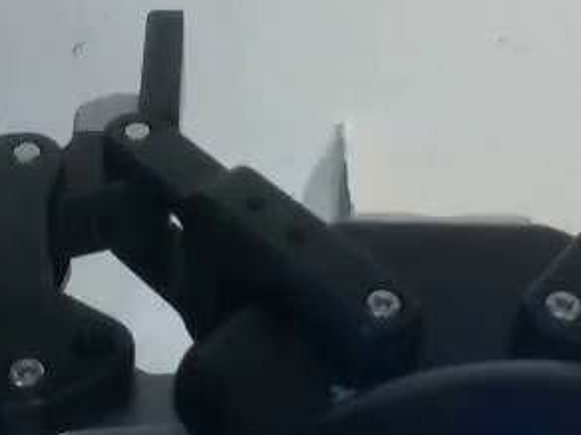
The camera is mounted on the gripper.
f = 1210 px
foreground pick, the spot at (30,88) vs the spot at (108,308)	The spot at (30,88)
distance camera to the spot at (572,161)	715 millimeters
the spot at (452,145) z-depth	704 millimeters
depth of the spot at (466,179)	724 millimeters
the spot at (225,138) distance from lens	697 millimeters
